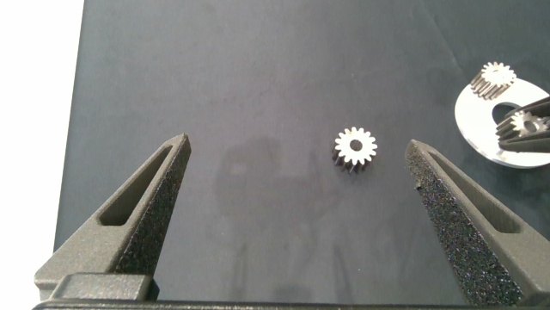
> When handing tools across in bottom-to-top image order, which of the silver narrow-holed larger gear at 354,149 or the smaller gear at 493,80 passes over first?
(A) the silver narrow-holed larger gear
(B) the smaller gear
A
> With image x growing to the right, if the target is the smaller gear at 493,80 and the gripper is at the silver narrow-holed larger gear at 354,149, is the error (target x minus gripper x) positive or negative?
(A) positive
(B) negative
A
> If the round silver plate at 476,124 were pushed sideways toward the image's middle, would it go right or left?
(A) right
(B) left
B
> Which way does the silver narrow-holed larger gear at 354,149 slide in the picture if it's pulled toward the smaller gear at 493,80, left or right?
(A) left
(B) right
B
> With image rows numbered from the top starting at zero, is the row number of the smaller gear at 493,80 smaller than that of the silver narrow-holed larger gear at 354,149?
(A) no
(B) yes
B
